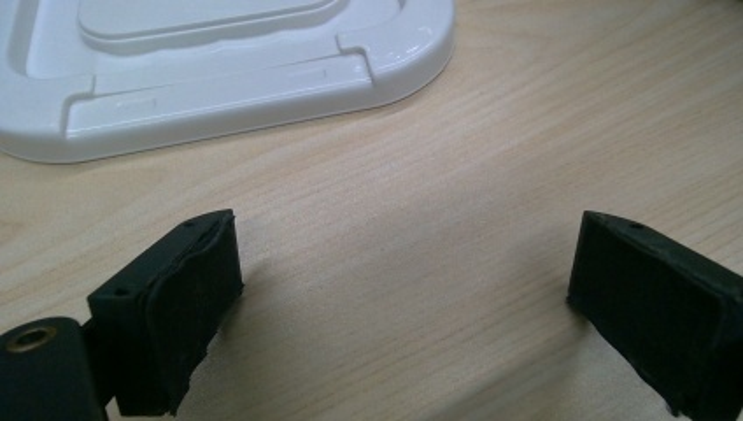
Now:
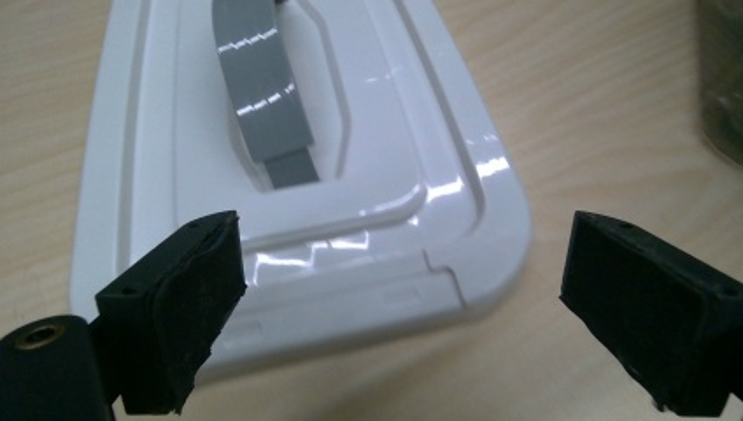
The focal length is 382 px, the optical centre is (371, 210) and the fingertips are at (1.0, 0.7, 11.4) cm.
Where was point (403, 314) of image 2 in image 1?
[309, 90]
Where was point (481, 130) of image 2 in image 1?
out of view
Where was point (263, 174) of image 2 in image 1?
out of view
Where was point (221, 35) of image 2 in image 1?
out of view
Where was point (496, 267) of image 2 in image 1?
[411, 46]
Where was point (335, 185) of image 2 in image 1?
out of view
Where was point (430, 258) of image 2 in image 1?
[341, 42]
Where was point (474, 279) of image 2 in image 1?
[385, 56]
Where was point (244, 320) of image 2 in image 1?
[138, 96]
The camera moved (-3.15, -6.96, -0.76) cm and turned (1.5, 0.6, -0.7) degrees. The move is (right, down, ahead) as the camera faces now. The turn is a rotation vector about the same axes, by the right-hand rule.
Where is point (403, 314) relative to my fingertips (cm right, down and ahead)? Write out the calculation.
In image 1: (309, 90)
Lens distortion: small
Without the rotation = (309, 90) rotated by (-1.5, -0.6, 0.7) degrees = (307, 100)
Shift in y = 100 - 314 = -214 px
Pixels from centre = 100 - 210 = -110 px
Depth = (focal length · move down - pixels from centre · move ahead) / shift = (382 · (-6.96) - (-110) · (-0.76)) / (-214) = (-2658.72 - 83.6) / (-214) = -2742.32 / (-214) = 12.8 cm
Right of the camera = (x - centre x) · depth / focal length = (403 - 371) · 12.8 / 382 = 1.1 cm
Down from the camera = (y - centre y) · depth / focal length = (314 - 210) · 12.8 / 382 = 3.5 cm
Offset = (right, down, depth) - fingertips = (1.1, 3.5, 12.8) - (1.0, 0.7, 11.4) = (0.1, 2.8, 1.4) cm
Between the fingers? no
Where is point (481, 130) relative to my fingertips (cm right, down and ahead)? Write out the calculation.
In image 1: out of view, so can't triangulate
Estimated depth ≈ 16.2 cm
Right of the camera = (x - centre x) · depth / focal length = (481 - 371) · 16.2 / 382 = 4.7 cm
Down from the camera = (y - centre y) · depth / focal length = (130 - 210) · 16.2 / 382 = -3.4 cm
Offset = (right, down, depth) - fingertips = (4.7, -3.4, 16.2) - (1.0, 0.7, 11.4) = (3.7, -4.1, 4.8) cm
Between the fingers? no
